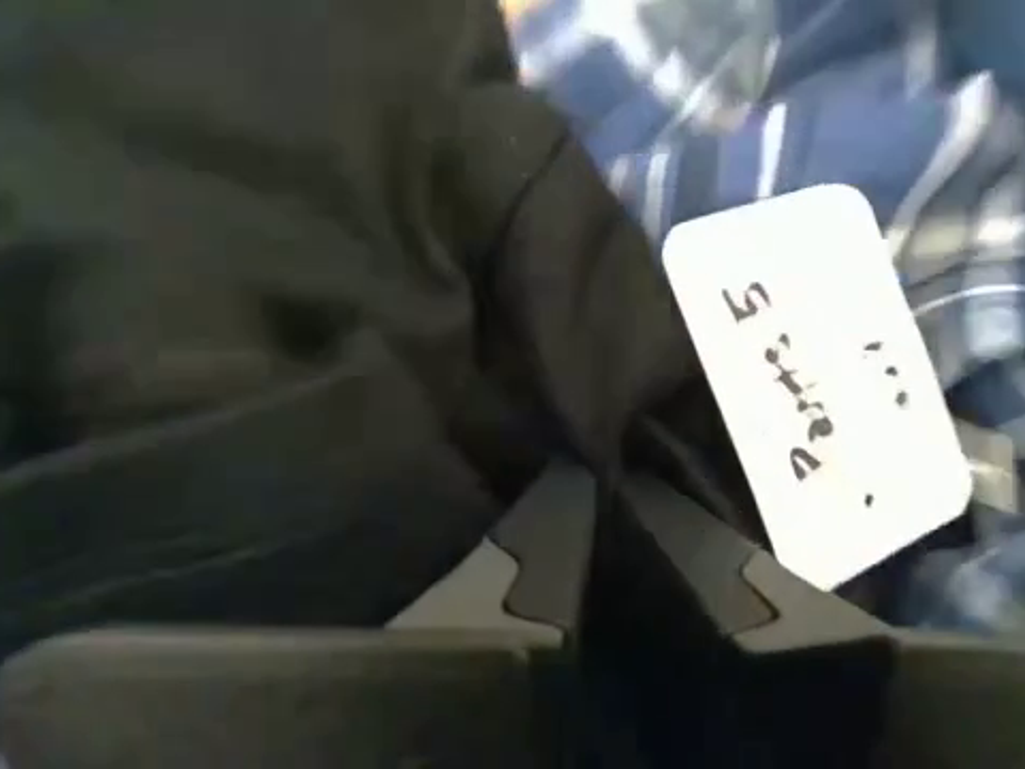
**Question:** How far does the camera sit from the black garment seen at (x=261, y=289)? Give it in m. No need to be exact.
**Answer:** Maybe 0.11 metres.

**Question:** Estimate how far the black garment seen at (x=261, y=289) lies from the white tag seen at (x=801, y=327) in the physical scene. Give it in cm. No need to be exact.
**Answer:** Around 8 centimetres, point to point.

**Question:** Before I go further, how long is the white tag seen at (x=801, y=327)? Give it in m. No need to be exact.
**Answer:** 0.06 metres, roughly.

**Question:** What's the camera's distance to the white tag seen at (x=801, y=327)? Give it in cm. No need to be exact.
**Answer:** About 11 centimetres.

